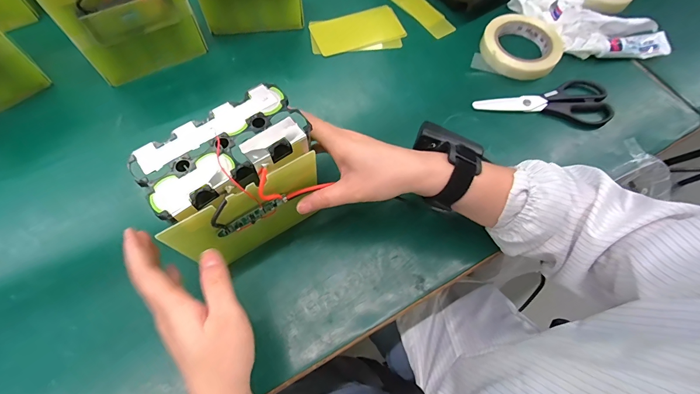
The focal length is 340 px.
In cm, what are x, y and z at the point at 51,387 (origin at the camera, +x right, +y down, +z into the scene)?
(-28.6, 18.3, 32.7)

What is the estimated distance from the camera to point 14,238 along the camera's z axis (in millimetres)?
384

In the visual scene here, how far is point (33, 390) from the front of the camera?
1.064 feet

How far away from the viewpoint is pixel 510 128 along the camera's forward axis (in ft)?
1.523

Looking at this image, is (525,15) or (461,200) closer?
(461,200)

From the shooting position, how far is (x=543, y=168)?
0.332m

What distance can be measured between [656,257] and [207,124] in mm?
375

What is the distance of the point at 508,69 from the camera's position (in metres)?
0.495

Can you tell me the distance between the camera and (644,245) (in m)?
0.279

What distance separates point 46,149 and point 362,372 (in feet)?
2.104

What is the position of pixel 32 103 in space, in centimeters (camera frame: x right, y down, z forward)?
(-42.9, -12.6, 46.0)

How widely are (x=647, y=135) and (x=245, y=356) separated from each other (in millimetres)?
576

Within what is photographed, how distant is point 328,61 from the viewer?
0.503m

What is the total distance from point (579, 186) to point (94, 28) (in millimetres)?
549

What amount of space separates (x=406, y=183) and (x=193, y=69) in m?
0.371

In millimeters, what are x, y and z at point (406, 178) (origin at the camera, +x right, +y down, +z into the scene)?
(51, -17, 308)

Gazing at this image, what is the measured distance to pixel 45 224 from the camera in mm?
393

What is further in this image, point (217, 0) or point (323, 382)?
point (323, 382)

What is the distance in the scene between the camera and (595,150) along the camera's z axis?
0.463m

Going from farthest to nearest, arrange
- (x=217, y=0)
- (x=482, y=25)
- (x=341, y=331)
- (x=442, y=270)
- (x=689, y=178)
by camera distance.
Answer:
(x=689, y=178) > (x=482, y=25) > (x=217, y=0) > (x=442, y=270) > (x=341, y=331)

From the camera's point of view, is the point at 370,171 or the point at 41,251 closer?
the point at 370,171

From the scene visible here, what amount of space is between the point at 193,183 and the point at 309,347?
201mm

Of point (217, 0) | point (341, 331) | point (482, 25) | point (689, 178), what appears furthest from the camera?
point (689, 178)
